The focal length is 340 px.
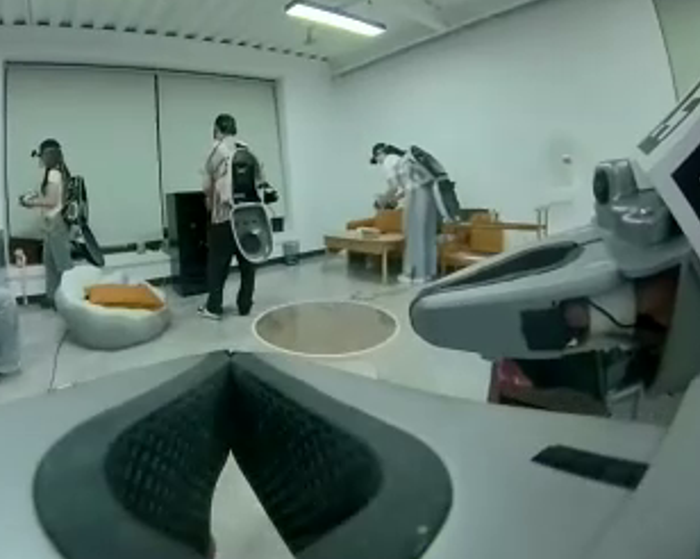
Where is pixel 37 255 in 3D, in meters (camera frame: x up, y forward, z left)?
(0.060, 2.514, 3.039)

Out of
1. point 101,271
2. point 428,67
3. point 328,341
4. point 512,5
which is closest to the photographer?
point 328,341

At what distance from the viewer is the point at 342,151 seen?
198.30 inches

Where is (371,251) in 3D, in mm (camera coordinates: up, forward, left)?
(289, 3693, -227)

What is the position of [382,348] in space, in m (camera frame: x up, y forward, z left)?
(-0.262, 1.388, -0.127)

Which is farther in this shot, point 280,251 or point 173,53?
point 280,251

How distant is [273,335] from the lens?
157.2cm

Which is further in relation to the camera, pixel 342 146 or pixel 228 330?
pixel 342 146

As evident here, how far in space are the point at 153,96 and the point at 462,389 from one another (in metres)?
3.997

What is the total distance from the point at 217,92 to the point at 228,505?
4234 mm

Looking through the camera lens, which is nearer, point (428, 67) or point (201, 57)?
point (201, 57)

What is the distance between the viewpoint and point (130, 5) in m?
2.036

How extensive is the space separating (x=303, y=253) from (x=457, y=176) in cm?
225.9

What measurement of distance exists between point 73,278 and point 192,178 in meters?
2.075

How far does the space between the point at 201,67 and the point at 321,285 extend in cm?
292.2

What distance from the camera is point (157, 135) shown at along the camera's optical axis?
10.633 ft

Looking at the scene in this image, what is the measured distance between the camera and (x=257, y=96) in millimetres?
4077

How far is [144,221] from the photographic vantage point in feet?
11.075

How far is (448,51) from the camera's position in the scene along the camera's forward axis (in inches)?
143.28

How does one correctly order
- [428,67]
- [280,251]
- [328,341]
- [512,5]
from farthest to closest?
[280,251], [428,67], [512,5], [328,341]

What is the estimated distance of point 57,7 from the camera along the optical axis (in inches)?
65.36

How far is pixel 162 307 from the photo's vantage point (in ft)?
7.774

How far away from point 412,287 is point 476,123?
6.432ft
